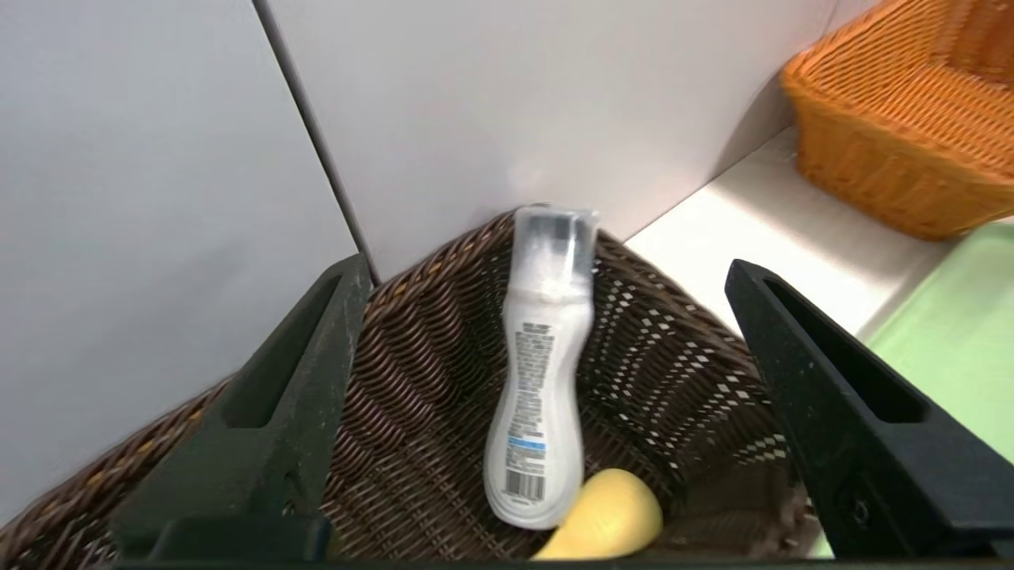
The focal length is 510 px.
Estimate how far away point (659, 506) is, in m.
0.277
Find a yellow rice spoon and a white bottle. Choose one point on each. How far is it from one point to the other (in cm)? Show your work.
Yellow rice spoon: at (613, 514), depth ≈ 26.4 cm
White bottle: at (539, 396), depth ≈ 24.6 cm
Offset in the image plane ≈ 7.7 cm
Depth offset = 26.4 - 24.6 = 1.8 cm
Straight-line distance = √(offset in the image plane² + depth offset²) = √(7.7² + 1.8²) = 7.9 cm
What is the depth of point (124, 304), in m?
0.189
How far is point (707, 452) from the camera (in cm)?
25.6
